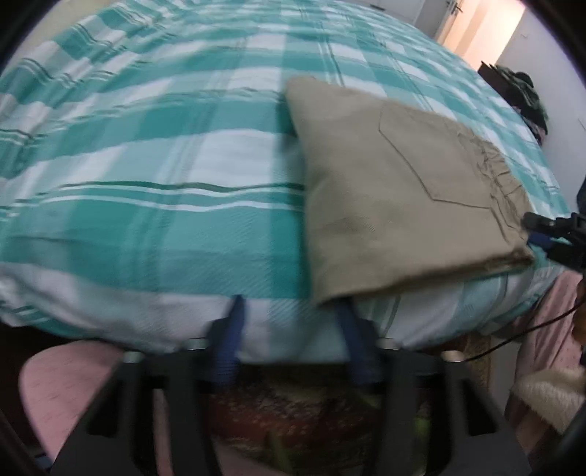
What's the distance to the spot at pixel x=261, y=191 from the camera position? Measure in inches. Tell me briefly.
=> The spot at pixel x=261, y=191 sits 6.9in from the camera.
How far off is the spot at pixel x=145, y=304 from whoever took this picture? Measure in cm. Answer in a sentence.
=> Seen from the camera, the spot at pixel x=145, y=304 lies at a depth of 13.1cm.
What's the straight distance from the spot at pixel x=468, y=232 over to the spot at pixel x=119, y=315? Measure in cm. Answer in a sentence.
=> The vector from the spot at pixel x=468, y=232 to the spot at pixel x=119, y=315 has a length of 27.7cm.
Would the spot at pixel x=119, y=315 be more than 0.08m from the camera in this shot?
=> Yes
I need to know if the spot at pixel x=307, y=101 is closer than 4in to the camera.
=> No
